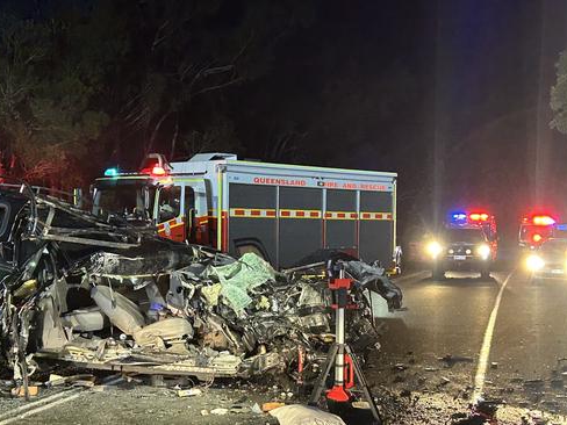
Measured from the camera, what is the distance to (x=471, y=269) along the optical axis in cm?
2100

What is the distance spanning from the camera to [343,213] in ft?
49.1

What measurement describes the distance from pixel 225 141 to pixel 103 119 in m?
6.92

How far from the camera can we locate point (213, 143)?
81.0 feet

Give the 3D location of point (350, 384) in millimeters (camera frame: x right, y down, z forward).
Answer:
(613, 1584, 7018)

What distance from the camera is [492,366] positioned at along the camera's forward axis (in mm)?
8654

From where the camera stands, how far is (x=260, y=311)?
24.8ft

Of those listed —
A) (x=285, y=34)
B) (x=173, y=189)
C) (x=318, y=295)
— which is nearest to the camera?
(x=318, y=295)

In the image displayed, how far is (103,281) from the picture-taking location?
7.37 m

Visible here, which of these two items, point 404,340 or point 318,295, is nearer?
point 318,295

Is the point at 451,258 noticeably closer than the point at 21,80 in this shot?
No

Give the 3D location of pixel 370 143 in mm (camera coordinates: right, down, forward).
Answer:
(3769, -3011, 33311)

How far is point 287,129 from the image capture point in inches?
1124

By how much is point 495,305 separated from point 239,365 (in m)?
8.61

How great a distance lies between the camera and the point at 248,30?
24.4 metres

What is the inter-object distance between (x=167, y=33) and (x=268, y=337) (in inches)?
663

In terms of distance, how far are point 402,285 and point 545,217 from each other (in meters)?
12.3

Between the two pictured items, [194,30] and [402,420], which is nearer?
[402,420]

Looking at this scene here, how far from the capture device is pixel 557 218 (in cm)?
3337

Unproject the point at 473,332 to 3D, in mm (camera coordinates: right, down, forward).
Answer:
(2750, 1742, 11098)

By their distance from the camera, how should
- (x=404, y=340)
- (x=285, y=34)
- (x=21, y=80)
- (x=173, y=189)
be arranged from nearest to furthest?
(x=404, y=340) → (x=173, y=189) → (x=21, y=80) → (x=285, y=34)

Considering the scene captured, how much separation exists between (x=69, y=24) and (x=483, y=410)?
15108mm

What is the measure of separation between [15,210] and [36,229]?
33 centimetres
